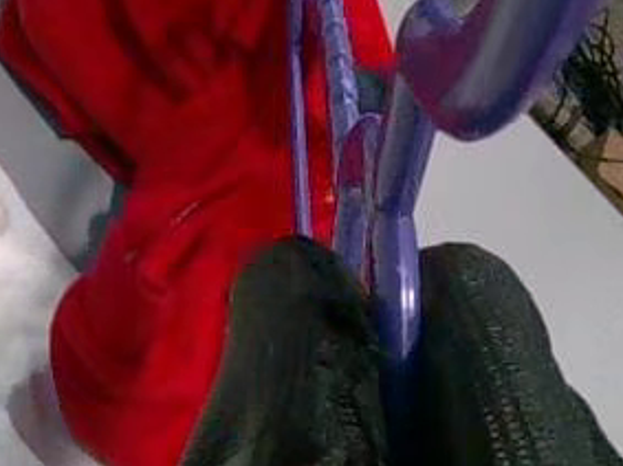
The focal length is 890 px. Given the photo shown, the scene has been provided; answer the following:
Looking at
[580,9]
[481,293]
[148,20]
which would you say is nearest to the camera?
[580,9]

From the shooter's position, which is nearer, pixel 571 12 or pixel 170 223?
pixel 571 12

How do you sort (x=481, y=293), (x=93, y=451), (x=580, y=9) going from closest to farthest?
(x=580, y=9)
(x=481, y=293)
(x=93, y=451)

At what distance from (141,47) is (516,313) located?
217mm

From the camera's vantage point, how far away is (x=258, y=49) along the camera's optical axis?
258mm

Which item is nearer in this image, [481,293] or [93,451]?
[481,293]

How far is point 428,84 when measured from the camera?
0.061 meters

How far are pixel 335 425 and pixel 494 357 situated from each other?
1.5cm

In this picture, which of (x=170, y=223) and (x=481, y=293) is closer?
(x=481, y=293)

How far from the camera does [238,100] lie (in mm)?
259

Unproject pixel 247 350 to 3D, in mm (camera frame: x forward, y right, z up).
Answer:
(74, -5, -10)

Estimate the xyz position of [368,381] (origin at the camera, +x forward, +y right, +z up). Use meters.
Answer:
(0.072, 0.005, -0.012)

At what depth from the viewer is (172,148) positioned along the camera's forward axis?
0.253 metres

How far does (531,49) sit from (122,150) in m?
0.245

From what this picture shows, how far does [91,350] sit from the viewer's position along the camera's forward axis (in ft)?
0.679

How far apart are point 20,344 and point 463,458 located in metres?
0.177

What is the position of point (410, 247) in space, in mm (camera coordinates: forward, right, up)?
(82, 9, -1)

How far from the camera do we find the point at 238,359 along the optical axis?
73 millimetres

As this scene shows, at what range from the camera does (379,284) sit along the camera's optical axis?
0.080 metres

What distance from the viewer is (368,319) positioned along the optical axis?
0.079 meters

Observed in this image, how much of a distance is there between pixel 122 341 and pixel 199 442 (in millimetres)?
138

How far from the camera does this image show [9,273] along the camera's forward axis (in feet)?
0.760
